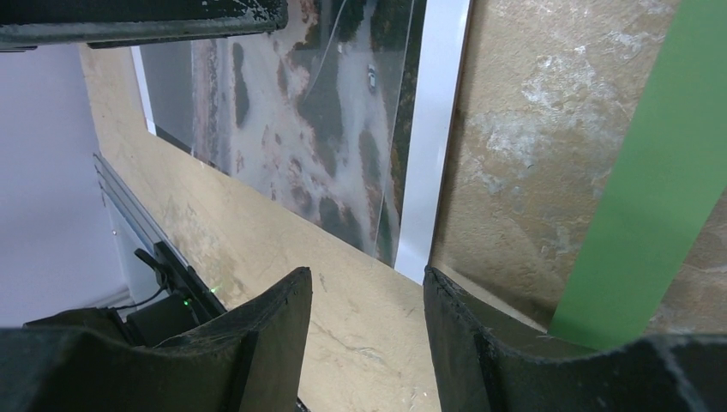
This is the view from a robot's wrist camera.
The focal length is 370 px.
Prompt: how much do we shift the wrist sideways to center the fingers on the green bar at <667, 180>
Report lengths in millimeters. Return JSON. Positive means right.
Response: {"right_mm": 69}

